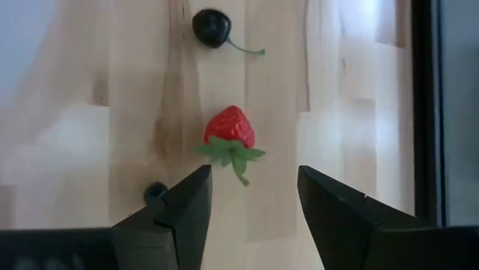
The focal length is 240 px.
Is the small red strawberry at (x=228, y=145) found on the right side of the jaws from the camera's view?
no
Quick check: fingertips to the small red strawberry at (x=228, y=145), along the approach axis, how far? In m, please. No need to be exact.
Roughly 0.03 m ahead of the tips.
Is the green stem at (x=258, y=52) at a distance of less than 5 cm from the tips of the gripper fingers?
no
